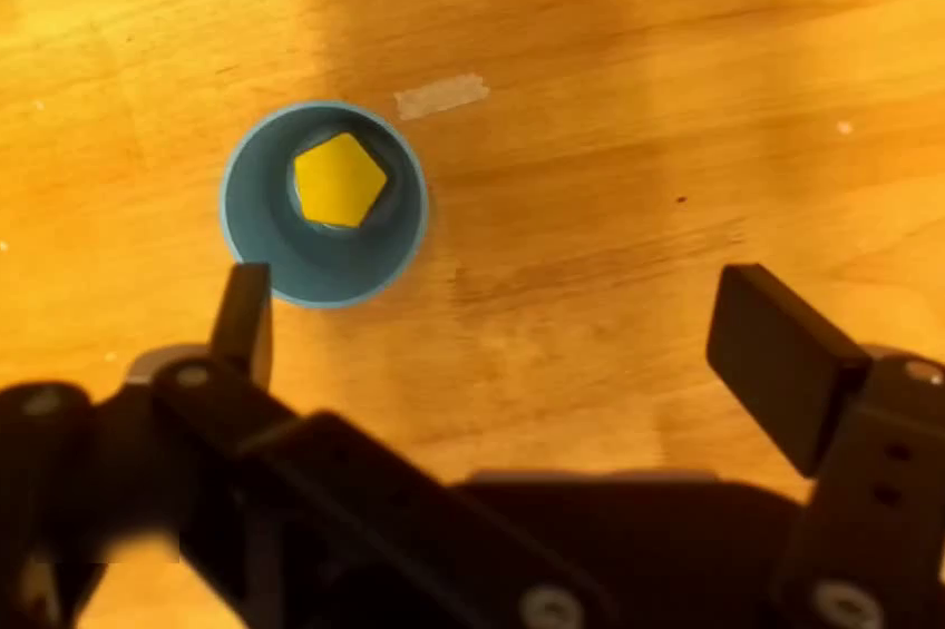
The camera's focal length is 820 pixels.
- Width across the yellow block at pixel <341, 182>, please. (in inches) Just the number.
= 1.6
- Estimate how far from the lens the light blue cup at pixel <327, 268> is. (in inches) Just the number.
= 14.0
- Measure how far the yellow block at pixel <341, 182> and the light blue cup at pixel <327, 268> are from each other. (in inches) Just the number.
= 1.8
